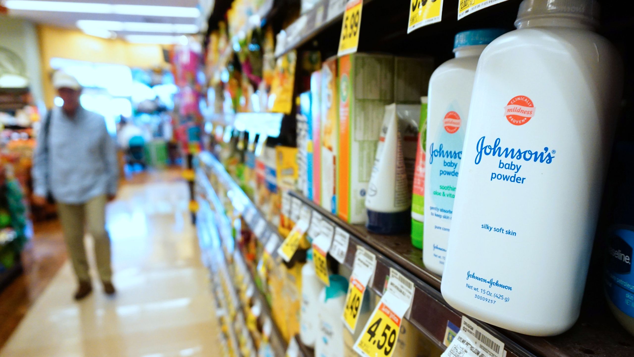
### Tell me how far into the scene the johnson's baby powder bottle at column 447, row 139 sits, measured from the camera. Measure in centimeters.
36.6 cm

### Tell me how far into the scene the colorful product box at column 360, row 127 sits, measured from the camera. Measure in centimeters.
50.9 cm

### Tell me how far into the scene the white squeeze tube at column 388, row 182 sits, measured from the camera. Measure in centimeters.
46.9 cm

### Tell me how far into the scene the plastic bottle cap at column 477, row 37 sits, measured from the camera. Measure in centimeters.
34.0 cm

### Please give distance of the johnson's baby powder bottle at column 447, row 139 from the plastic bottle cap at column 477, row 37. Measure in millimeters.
83 mm

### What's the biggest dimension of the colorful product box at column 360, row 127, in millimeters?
199 mm

